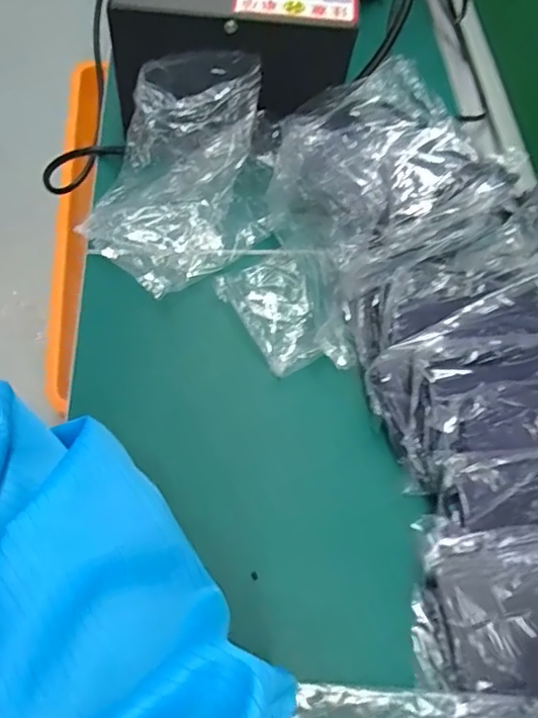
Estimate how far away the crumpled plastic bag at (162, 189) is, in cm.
39.5
